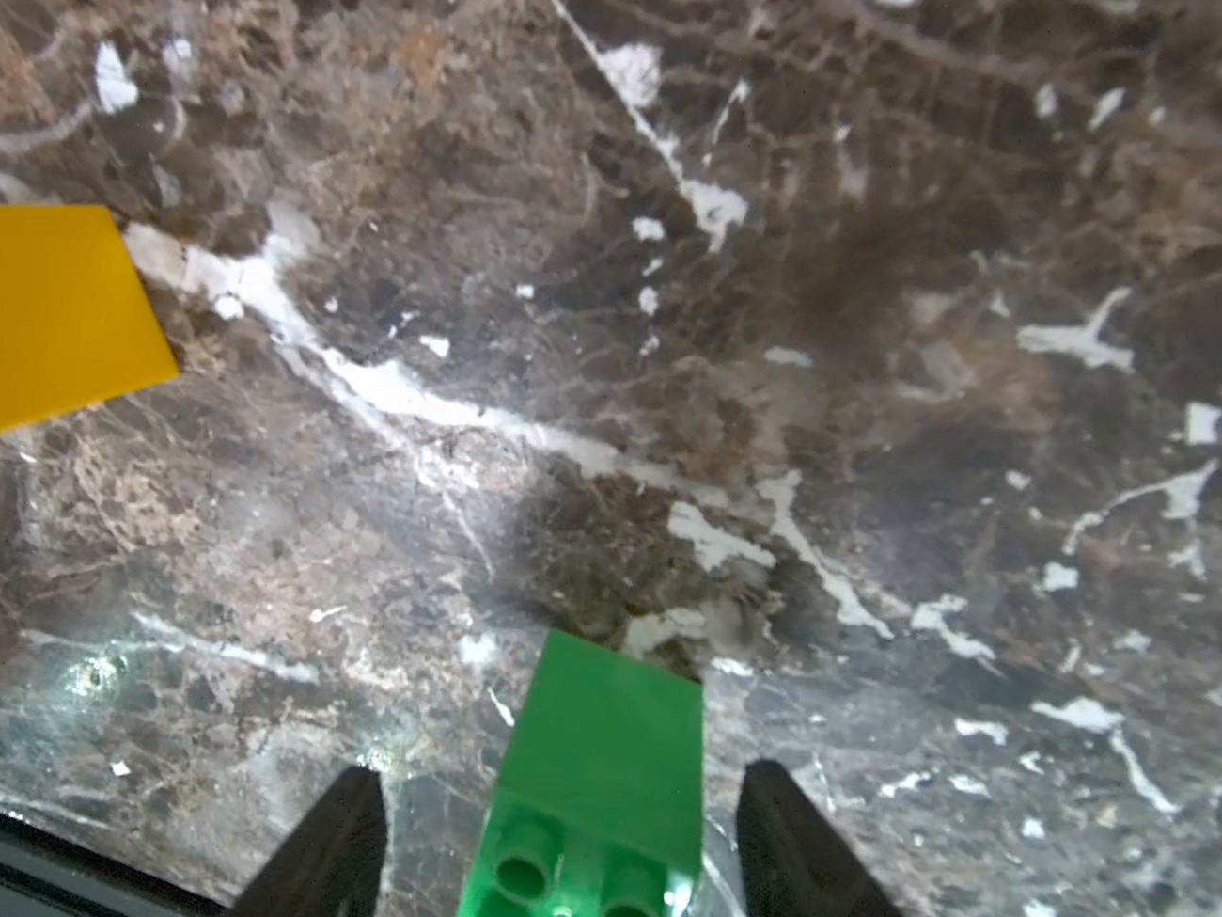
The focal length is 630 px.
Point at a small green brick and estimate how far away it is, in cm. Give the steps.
Position in the image: (587, 869)
Endpoints: (494, 793), (699, 863)
Size in the image = √((699 − 494)² + (863 − 793)²) = 217 px
Physical size ≈ 3.1 cm
Depth = focal length × physical size ÷ size in the image = 630 × 3.1 ÷ 217 = 9.0 cm
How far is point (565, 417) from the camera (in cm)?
11.3
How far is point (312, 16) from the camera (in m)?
0.102
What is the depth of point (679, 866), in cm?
8.9
